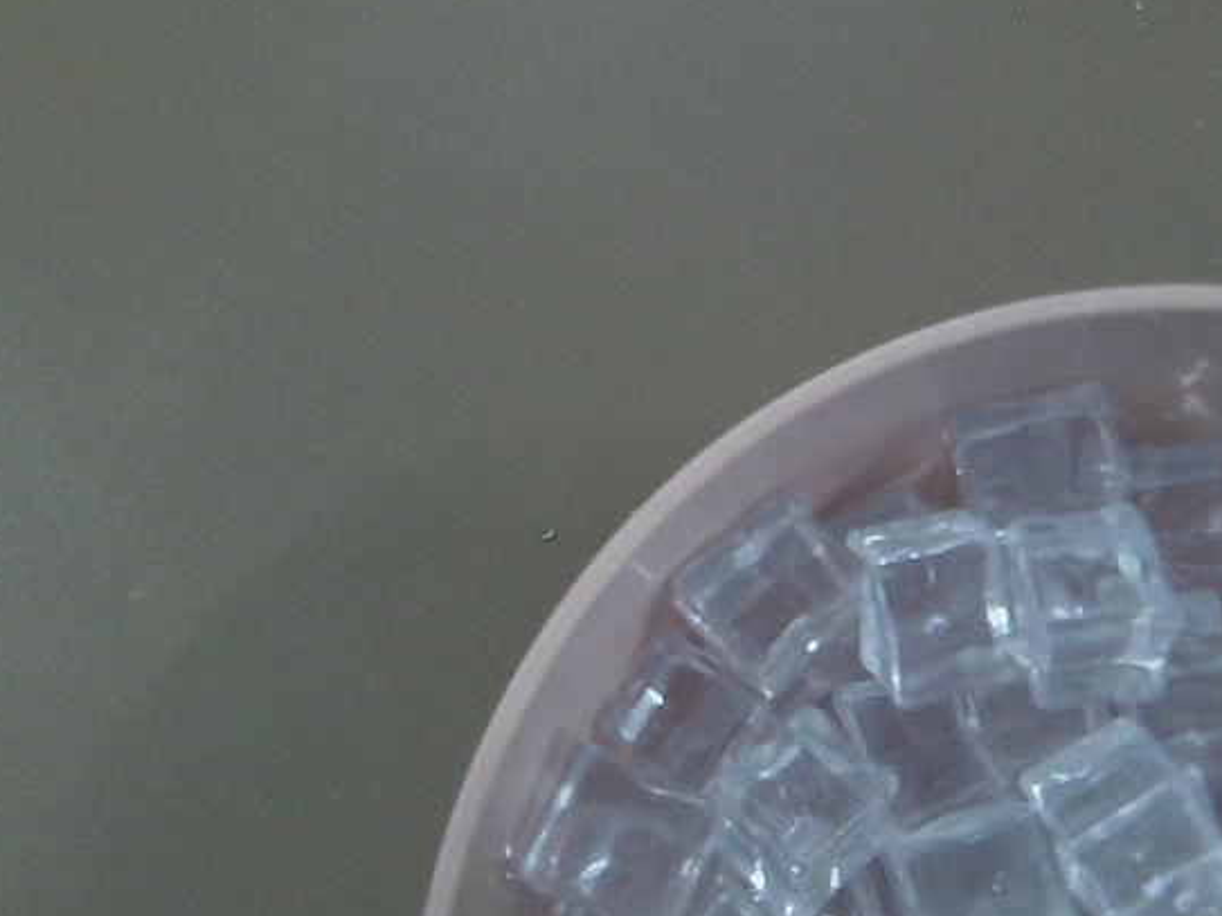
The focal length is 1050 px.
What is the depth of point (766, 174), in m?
0.25
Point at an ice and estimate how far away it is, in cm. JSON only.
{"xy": [1101, 617], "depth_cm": 16.2}
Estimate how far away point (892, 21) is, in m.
0.26
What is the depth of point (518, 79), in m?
0.26
